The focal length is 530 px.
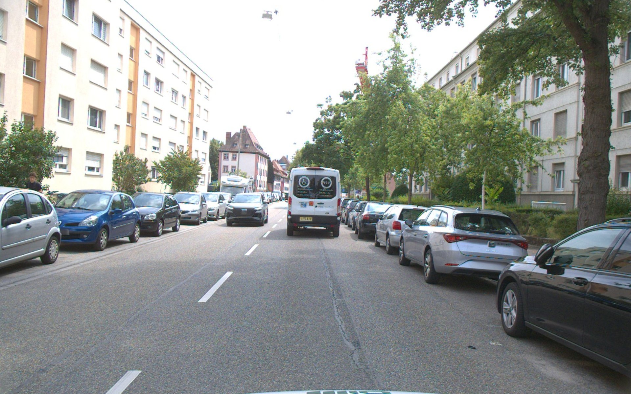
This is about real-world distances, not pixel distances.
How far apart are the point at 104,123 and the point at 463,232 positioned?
103ft

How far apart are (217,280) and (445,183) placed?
31.5m

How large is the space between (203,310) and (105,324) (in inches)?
47.6

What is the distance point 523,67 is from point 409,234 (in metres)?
9.64

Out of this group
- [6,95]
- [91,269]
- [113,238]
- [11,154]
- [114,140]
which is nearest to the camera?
[91,269]

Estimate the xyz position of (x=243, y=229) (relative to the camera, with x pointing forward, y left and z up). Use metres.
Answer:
(25.48, 3.72, -1.60)

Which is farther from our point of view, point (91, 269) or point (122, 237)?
point (122, 237)

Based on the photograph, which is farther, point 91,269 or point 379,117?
point 379,117

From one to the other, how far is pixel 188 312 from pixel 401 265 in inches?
272

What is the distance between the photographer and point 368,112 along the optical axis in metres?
38.0

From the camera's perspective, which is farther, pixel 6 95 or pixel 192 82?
pixel 192 82

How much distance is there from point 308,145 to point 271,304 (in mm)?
53474

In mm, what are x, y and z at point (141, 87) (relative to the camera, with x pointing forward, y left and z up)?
(48019, 16210, 9199)

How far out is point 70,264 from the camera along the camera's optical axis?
11384 mm

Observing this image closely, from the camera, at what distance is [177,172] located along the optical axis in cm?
4954

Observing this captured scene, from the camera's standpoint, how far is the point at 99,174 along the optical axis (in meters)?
35.2

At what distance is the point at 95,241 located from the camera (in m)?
13.4

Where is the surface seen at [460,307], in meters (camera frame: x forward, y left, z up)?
(7.84, -2.06, -1.60)

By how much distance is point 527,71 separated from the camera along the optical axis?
18844mm

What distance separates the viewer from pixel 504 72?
54.1 ft

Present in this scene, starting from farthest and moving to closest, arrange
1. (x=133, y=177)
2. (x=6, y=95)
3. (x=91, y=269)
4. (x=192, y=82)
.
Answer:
(x=192, y=82)
(x=133, y=177)
(x=6, y=95)
(x=91, y=269)

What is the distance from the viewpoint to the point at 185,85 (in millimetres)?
61307

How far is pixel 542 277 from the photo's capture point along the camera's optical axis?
5778 millimetres
